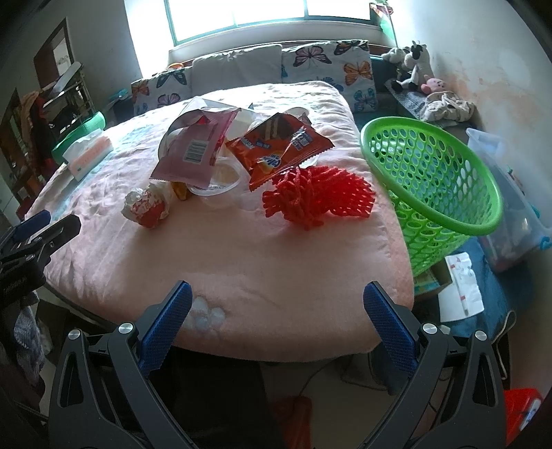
Q: Which of the surface at (365, 120) and the surface at (284, 263) is at the front, depth-wise? Tell me briefly.
A: the surface at (284, 263)
Q: How far away from the viewer does the surface at (330, 165) sit? Tell me briefly.
A: 0.261 m or so.
Q: Find how much deeper the surface at (265, 67) is than the surface at (234, 319) in this image. Answer in a sentence.
A: It's 0.841 m farther away.
Q: Can you tell how far the surface at (262, 78) is from the camera? Tell me briefly.
A: About 1.032 m.
Q: How far does the surface at (415, 233) lie from the point of view of this shot? Tell me briefly.
A: Close to 0.243 m.
Q: If you measured straight from the surface at (365, 120) to the surface at (415, 233) with a ruler, what would you get? Answer in a sentence.
A: That's roughly 1.009 m.
